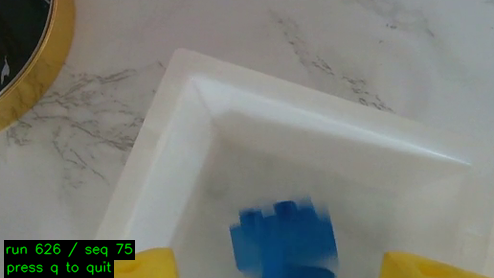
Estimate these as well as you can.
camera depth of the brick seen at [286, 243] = 14.1 centimetres
